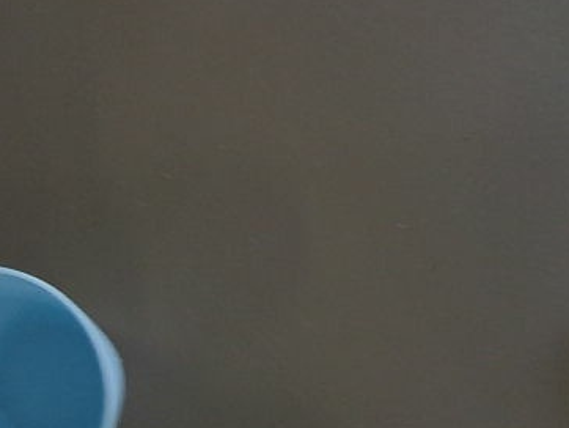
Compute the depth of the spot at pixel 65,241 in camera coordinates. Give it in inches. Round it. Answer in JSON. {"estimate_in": 11}
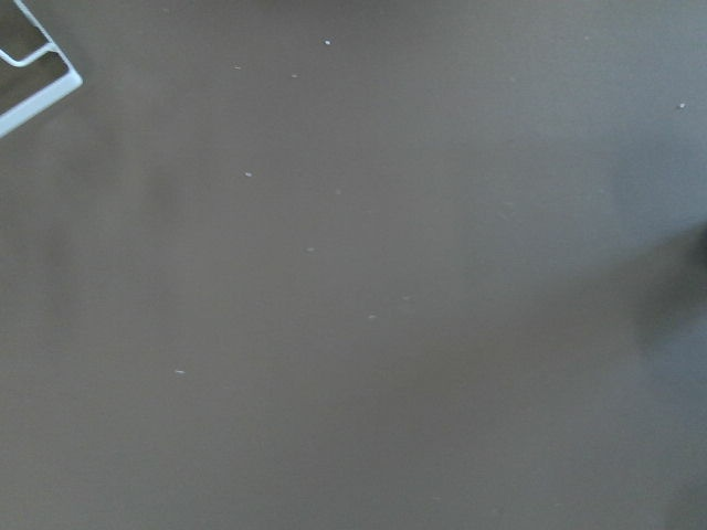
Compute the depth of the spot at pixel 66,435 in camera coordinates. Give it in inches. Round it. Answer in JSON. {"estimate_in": 12}
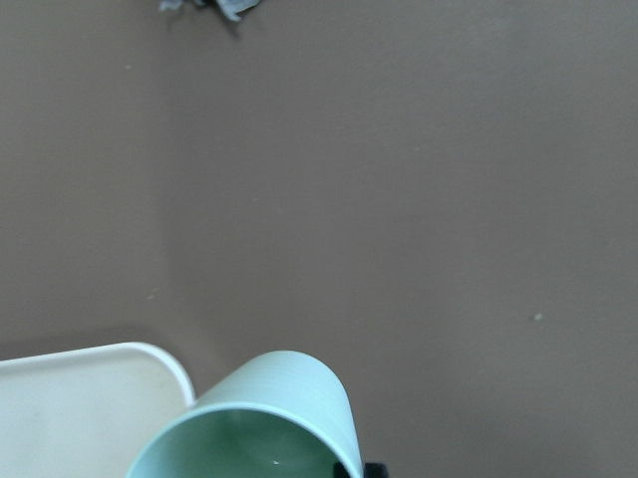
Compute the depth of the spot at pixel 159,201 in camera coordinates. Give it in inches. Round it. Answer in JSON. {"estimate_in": 10}
